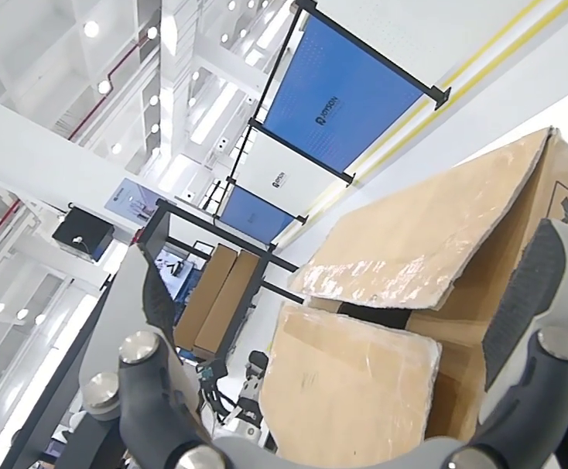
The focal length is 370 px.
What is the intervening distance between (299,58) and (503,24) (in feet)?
4.434

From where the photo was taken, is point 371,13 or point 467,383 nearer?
point 467,383

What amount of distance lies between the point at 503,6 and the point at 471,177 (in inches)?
89.23

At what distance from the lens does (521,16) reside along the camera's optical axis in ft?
5.864

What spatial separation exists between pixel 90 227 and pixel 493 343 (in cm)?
399.4

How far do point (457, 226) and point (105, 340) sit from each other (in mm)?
163

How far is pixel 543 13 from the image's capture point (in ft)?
5.350

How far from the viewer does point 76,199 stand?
3.797 metres

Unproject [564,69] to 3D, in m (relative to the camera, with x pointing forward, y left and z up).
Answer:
(1.336, -1.164, 0.680)

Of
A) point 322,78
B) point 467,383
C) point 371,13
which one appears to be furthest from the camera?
point 322,78

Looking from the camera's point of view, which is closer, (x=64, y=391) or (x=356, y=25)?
(x=64, y=391)

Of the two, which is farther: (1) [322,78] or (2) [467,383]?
(1) [322,78]

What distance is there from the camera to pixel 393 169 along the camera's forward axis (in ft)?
8.984

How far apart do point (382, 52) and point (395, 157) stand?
0.840 metres

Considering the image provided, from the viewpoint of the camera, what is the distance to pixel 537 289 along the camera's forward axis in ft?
0.255

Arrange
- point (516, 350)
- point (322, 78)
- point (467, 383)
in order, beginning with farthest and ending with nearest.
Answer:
1. point (322, 78)
2. point (467, 383)
3. point (516, 350)

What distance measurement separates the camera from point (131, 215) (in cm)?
387.1

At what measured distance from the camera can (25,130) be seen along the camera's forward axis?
376.2cm

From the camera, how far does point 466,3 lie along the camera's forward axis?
73.01 inches

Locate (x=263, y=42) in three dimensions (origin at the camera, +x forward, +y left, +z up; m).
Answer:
(6.414, 0.438, 3.255)

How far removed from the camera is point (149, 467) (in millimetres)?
68

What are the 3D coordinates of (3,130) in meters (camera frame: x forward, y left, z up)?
(3.719, 2.578, 0.934)

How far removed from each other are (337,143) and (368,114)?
502 mm
